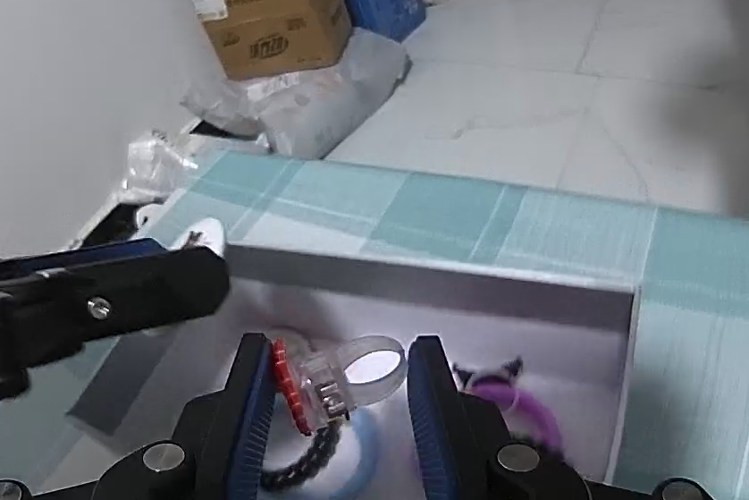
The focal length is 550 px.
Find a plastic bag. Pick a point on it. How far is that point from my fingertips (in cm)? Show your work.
Where the fingertips would meet: pixel (346, 360), depth ≈ 12.9 cm
Plastic bag: pixel (307, 114), depth ≈ 102.6 cm
Forward = object depth - fingertip depth = 102.6 - 12.9 = 89.7 cm
Right of the fingertips ≈ -6.7 cm
Down from the fingertips ≈ -21.3 cm
Total distance = sqrt(forward^2 + right^2 + down^2) = sqrt(89.7^2 + (-6.7)^2 + (-21.3)^2) = 92.4 cm
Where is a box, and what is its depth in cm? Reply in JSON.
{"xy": [276, 12], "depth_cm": 103.0}
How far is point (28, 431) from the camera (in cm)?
25.3
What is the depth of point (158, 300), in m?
0.129
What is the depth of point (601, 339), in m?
0.167
